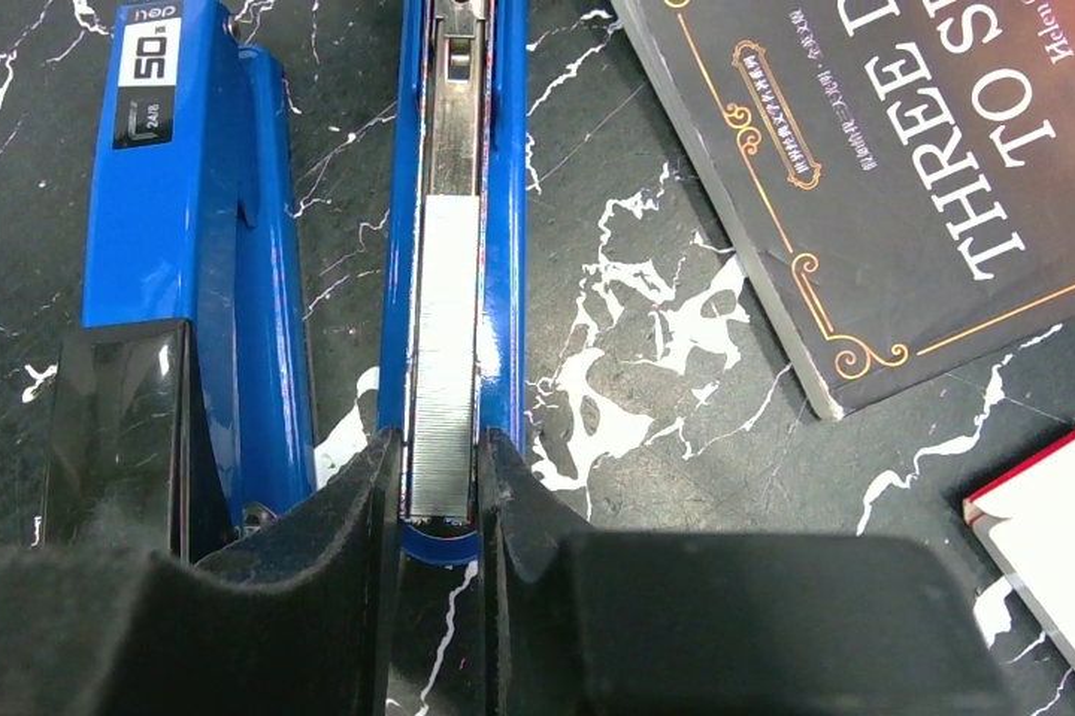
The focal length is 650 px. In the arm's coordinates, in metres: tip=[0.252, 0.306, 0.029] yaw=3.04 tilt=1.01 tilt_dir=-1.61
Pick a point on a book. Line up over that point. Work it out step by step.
Book: at (889, 120)
Spot straight below the gripper: (440, 441)
Offset right in the picture ≈ 0.108 m
Offset up in the picture ≈ 0.075 m
Picture right, in the arm's axes = (cos(yaw), sin(yaw)) = (cos(3.04), sin(3.04)) = (-0.995, 0.101)
Picture up, in the arm's axes = (-sin(yaw), cos(yaw)) = (-0.101, -0.995)
Move = offset right × picture right + offset up × picture up = 0.108 × (-0.995, 0.101) + 0.075 × (-0.101, -0.995) = (-0.115, -0.064) m
Target = tip + move = (0.252, 0.306) + (-0.115, -0.064) = (0.137, 0.242) m
Distance to move = √((-0.115)² + (-0.064)²) = 0.132 m
Lined up to begin with (within 0.02 m)? 0.132 ≥ 0.02, so no
